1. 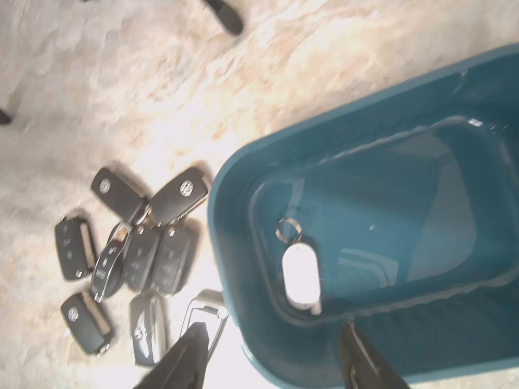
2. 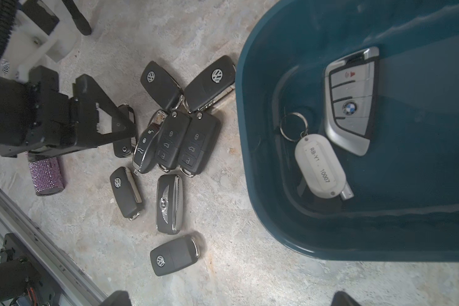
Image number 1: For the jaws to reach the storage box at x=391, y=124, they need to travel 0.10 meters to the right, 0.06 meters up and 0.13 meters forward.
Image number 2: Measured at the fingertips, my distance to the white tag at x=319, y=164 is 0.13 meters.
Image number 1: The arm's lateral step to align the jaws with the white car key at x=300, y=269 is 0.02 meters to the right.
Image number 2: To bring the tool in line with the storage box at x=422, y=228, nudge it right.
